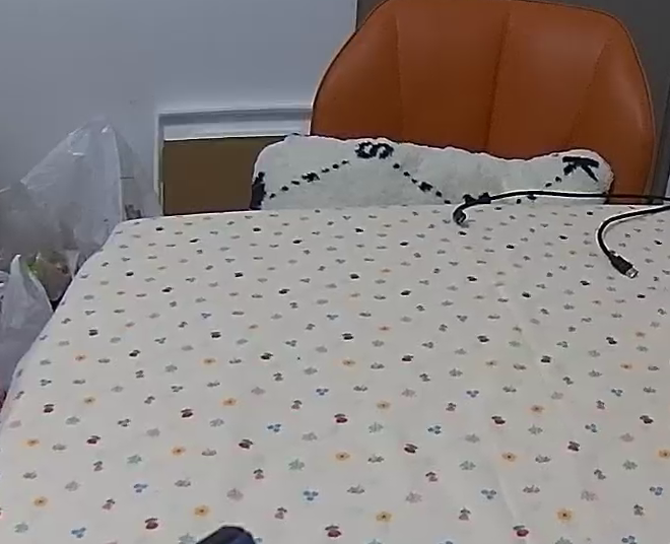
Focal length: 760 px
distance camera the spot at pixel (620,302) Its depth is about 52.7 centimetres.
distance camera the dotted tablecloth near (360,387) Its depth is about 44.2 centimetres.
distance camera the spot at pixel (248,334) Its depth is about 49.9 centimetres.
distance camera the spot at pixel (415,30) Its depth is about 105.4 centimetres.
